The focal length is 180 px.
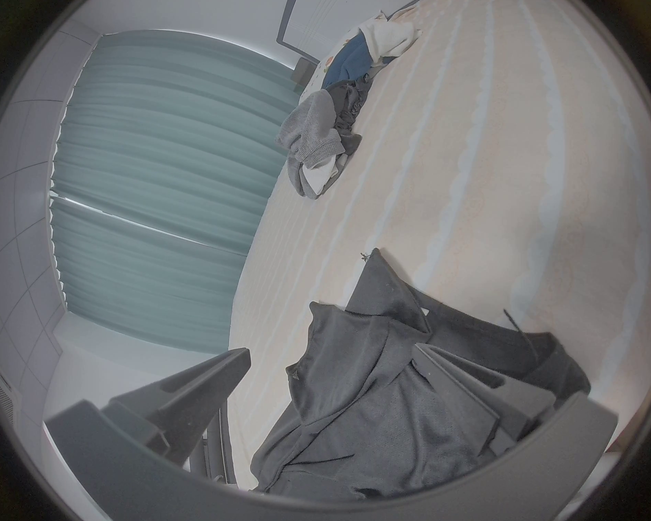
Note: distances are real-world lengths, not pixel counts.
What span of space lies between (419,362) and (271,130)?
1616mm

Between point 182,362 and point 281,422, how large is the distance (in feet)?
7.886

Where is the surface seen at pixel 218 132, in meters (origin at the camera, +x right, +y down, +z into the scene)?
(-0.785, -0.937, 1.003)

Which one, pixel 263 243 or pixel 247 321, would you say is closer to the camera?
pixel 247 321

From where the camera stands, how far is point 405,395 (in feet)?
0.378

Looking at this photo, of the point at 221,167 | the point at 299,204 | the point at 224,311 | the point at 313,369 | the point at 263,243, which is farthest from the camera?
the point at 224,311

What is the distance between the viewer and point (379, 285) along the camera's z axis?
167 mm

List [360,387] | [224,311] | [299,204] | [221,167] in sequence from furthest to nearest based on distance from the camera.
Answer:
[224,311], [221,167], [299,204], [360,387]

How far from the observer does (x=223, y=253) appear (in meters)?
1.501

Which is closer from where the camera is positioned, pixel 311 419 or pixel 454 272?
pixel 454 272

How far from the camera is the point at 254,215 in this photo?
4.788 ft

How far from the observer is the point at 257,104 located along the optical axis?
1.020m

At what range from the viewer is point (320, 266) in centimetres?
29.8

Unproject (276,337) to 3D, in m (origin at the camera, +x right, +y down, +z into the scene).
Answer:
(-0.116, 0.182, 0.391)

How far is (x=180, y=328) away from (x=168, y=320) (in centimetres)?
18.2

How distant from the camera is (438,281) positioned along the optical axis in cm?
12.9

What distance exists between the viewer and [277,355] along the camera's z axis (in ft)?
1.180

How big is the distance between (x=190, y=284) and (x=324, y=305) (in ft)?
6.022

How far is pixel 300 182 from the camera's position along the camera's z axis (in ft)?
1.405

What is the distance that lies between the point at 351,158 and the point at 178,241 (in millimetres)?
1645

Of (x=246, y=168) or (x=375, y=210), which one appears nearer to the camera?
(x=375, y=210)

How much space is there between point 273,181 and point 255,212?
1.002ft

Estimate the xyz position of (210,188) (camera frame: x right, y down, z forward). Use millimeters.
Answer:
(-908, -567, 1193)
